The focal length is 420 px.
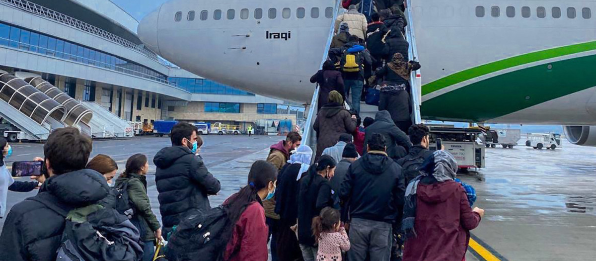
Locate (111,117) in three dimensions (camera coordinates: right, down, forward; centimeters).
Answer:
(-1778, -128, 3975)

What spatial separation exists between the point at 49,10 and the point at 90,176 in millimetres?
44828

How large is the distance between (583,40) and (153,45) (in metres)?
10.9

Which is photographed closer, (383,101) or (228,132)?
(383,101)

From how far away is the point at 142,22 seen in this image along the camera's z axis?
11.6m

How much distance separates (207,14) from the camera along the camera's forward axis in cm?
1091

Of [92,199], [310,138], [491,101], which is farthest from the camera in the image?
[491,101]

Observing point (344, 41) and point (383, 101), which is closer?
point (383, 101)

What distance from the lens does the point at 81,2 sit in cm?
4147

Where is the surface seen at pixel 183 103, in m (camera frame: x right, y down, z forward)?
(-18.45, -4.40, 67.19)

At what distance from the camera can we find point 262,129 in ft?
222

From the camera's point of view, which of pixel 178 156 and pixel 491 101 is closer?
pixel 178 156

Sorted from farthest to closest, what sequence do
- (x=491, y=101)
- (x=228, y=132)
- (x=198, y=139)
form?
(x=228, y=132), (x=491, y=101), (x=198, y=139)

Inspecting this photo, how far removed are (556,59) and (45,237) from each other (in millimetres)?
10998

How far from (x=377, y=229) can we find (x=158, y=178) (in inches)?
79.4

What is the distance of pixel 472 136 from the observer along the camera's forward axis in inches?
523

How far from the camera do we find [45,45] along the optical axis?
37.5 metres

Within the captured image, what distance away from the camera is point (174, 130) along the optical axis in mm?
3914

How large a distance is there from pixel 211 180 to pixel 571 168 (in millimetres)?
20914

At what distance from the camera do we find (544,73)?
988 centimetres

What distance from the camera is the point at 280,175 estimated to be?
167 inches

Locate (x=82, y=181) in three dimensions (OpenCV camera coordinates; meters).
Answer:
(-1.05, 0.25, 2.02)

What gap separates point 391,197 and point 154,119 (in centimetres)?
6207
